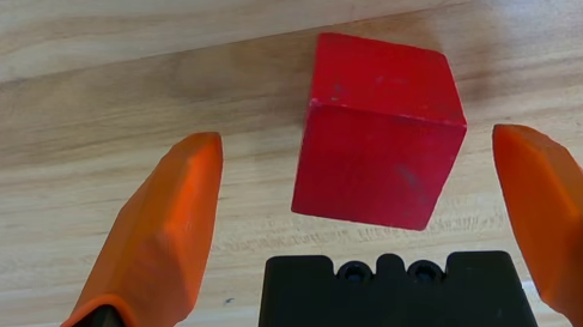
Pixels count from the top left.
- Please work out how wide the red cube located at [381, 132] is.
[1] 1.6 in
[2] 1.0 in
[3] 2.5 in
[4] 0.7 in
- [1]
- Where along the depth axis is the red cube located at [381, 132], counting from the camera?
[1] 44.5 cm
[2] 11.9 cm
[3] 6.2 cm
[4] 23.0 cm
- [2]
